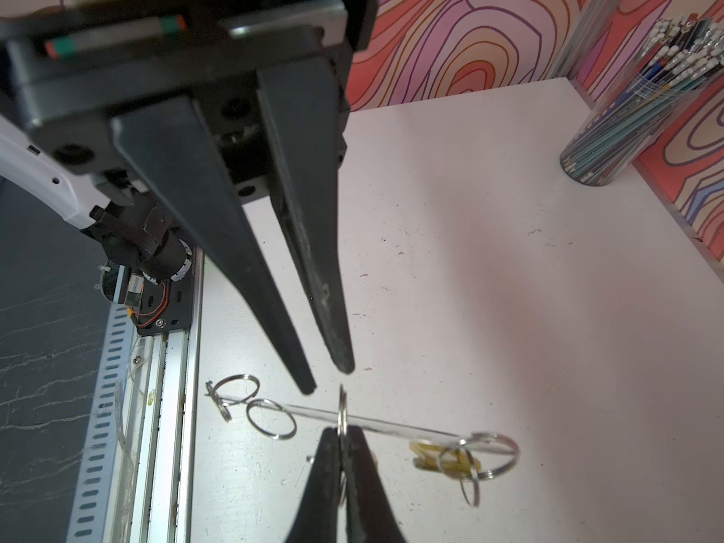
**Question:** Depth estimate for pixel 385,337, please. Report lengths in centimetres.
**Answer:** Depth: 40 centimetres.

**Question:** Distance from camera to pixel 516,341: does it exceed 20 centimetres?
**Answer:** Yep.

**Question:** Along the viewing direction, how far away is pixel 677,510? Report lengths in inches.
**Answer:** Looks like 13 inches.

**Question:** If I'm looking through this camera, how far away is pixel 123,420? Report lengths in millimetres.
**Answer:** Its depth is about 342 millimetres.

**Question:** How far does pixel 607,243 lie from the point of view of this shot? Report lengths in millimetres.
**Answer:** 472 millimetres or so.

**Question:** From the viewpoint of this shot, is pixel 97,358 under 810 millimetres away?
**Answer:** Yep.

